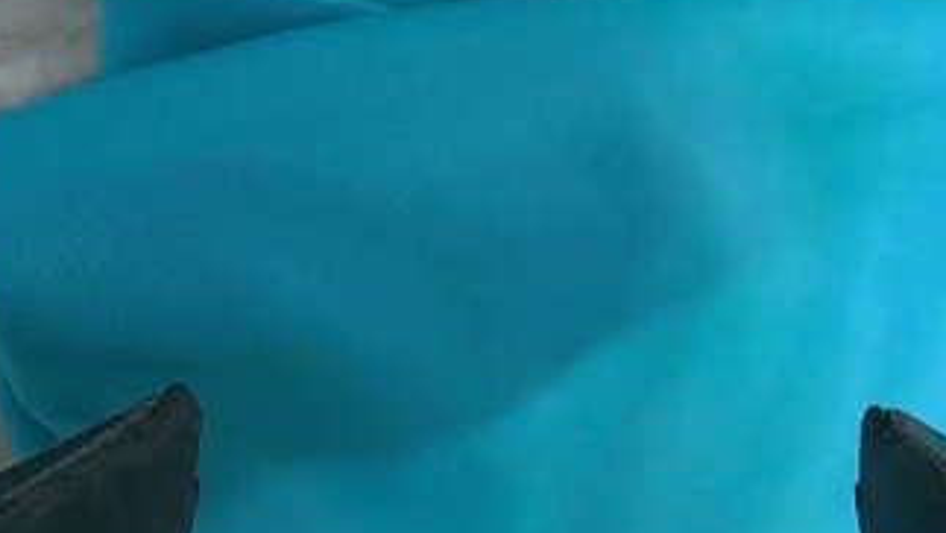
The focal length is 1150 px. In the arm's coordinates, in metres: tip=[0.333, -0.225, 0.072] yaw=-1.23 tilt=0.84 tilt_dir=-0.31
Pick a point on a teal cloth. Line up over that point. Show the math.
Teal cloth: at (537, 247)
Spot straight below the gripper: (416, 363)
Error right in the image ≈ 0.021 m
Error up in the image ≈ 0.016 m
Image right, in the arm's axes = (cos(yaw), sin(yaw)) = (cos(-1.23), sin(-1.23)) = (0.334, -0.942)
Image up, in the arm's axes = (-sin(yaw), cos(yaw)) = (0.942, 0.334)
Move = error right × image right + error up × image up = 0.021 × (0.334, -0.942) + 0.016 × (0.942, 0.334) = (0.022, -0.014) m
New position = tip + move = (0.333, -0.225) + (0.022, -0.014) = (0.355, -0.239) m
Distance to move = √(0.022² + (-0.014)²) = 0.026 m
Lined up before moving (within 0.02 m)? 0.026 ≥ 0.02, so no
